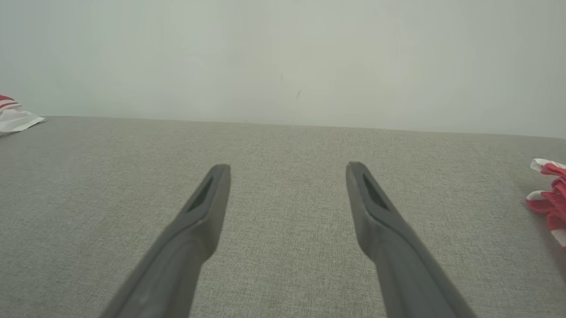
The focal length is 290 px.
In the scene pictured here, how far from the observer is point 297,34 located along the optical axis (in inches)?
20.57

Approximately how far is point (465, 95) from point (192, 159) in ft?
1.578

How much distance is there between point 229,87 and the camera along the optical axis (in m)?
0.605

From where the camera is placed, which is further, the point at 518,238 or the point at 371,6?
the point at 371,6

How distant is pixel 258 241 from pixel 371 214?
0.563 feet

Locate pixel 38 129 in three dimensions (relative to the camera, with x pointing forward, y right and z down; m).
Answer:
(0.497, -0.416, -0.051)

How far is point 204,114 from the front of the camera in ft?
2.133

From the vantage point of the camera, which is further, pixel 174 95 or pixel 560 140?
pixel 174 95

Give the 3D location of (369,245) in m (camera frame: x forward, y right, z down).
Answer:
(0.083, 0.026, 0.026)

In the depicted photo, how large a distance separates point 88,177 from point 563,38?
2.357ft

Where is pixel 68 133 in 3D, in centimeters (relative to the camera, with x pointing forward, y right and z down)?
(46.3, -33.9, -4.1)

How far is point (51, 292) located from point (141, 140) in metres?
0.238

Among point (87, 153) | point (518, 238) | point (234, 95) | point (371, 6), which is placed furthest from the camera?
point (234, 95)

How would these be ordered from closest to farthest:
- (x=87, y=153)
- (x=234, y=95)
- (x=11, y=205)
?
(x=11, y=205)
(x=87, y=153)
(x=234, y=95)

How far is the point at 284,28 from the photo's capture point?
52.2 centimetres

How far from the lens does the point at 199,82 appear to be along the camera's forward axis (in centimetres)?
61.3

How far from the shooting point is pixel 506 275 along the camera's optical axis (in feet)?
0.646

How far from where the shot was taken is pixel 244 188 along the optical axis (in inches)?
11.88

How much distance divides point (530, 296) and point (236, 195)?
0.251 meters

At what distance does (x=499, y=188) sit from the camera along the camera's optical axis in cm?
27.7

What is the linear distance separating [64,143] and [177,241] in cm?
45.9

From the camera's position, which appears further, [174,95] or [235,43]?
[174,95]

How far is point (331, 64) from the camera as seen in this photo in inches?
21.07
